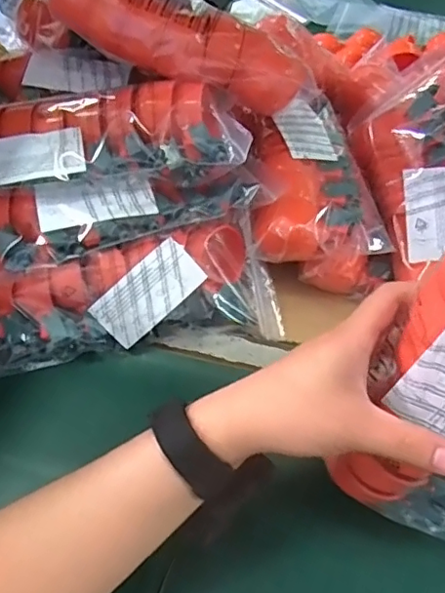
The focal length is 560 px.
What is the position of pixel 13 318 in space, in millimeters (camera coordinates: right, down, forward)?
(-188, 20, 503)

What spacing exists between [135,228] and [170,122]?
9.6cm

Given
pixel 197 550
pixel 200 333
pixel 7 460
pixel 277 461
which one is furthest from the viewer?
pixel 200 333

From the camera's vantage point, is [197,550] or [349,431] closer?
[349,431]

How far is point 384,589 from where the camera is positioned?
400 millimetres

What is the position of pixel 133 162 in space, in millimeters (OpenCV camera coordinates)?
(-77, -116, 481)

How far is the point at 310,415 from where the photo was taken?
0.323m

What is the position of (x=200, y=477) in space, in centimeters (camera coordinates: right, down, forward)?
(-1.4, 11.3, 35.7)

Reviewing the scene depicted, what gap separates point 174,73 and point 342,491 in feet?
1.218

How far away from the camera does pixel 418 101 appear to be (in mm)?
596

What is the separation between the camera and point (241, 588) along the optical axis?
39.7 centimetres

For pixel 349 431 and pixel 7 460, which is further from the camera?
pixel 7 460

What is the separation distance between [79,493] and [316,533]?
188mm

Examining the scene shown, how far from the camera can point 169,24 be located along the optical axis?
474mm

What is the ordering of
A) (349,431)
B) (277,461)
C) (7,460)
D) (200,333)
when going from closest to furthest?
(349,431), (277,461), (7,460), (200,333)

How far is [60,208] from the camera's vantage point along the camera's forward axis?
478 mm

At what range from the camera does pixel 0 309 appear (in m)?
0.502

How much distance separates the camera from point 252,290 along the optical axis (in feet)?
1.787

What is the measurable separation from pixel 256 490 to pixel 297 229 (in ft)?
0.773

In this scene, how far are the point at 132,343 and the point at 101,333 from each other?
3.0 centimetres

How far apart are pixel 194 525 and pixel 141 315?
0.191 meters

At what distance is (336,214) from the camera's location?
0.523 metres
